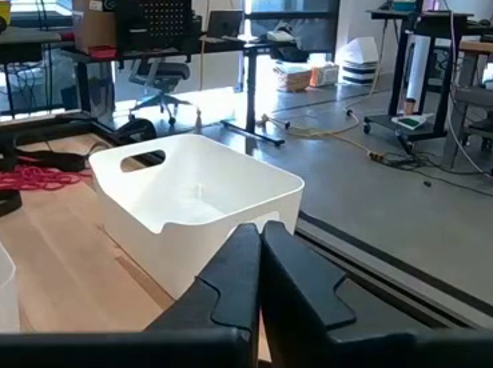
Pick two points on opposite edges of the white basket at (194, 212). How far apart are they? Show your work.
Real size ≈ 16.3 cm
Opposite edges: (113, 238), (253, 158)
Size in pixels = √((253 - 113)² + (238 - 158)²) = 161 px
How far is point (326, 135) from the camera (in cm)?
371.8
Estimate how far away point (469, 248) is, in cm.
206.9
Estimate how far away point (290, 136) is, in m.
3.709
